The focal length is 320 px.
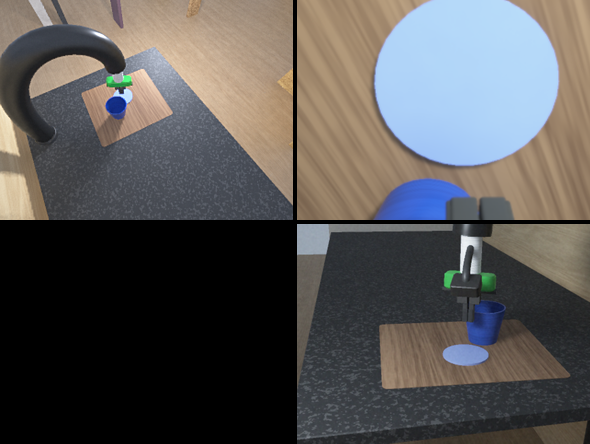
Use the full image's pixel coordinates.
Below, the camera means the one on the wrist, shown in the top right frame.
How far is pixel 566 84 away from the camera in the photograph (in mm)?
163

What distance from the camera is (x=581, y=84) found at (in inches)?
6.42

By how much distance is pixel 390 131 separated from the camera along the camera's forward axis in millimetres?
178

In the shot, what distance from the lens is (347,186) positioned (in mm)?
195

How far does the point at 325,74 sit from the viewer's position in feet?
0.536

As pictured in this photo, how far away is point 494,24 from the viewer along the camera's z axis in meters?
0.147

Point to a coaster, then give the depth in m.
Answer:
[467,79], 0.159 m

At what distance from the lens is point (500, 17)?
145 millimetres
